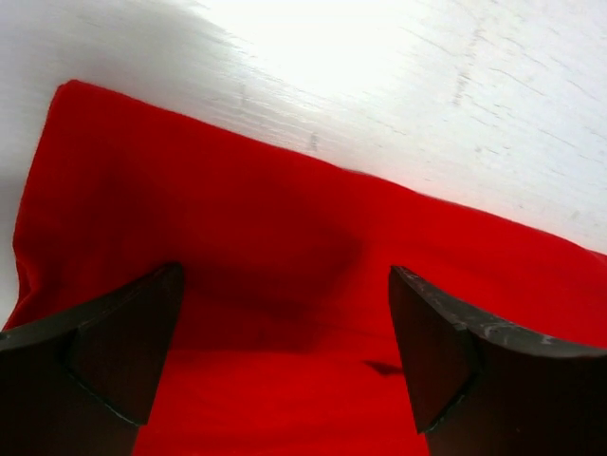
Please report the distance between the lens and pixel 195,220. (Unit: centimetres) 13.7
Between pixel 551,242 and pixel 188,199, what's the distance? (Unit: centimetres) 19.8
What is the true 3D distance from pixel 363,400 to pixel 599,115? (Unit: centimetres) 18.3
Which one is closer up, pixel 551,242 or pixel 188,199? pixel 188,199
